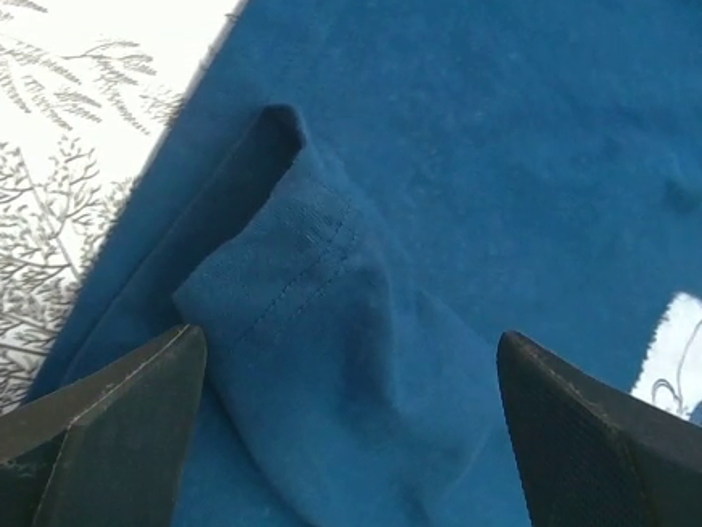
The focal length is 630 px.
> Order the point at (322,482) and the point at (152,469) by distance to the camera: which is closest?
point at (152,469)
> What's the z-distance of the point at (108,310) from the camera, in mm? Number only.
158
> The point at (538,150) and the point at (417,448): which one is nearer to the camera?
point at (417,448)
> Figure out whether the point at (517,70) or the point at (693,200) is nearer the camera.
point at (517,70)
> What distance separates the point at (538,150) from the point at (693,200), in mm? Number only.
128
